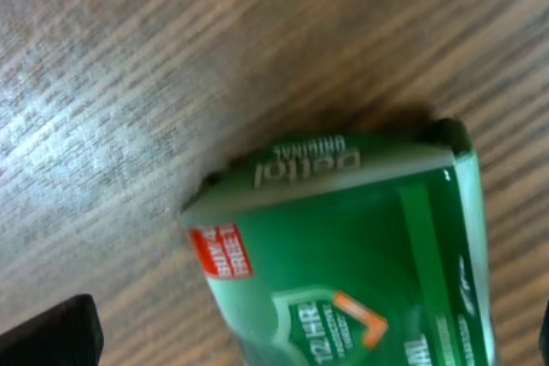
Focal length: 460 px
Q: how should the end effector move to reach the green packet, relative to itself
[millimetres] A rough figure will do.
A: To get to the green packet: 1 millimeter to the right, 26 millimeters up and 6 millimeters back.
